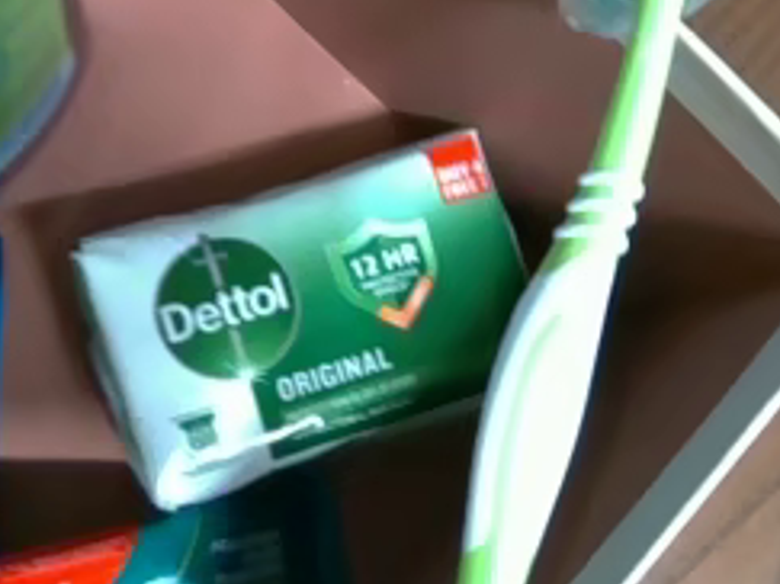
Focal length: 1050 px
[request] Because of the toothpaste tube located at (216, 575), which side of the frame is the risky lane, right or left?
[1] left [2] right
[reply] [1] left
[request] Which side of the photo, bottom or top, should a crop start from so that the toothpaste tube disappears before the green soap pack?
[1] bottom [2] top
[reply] [1] bottom
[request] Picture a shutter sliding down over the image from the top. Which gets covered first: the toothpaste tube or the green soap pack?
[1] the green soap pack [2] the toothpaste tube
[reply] [1] the green soap pack
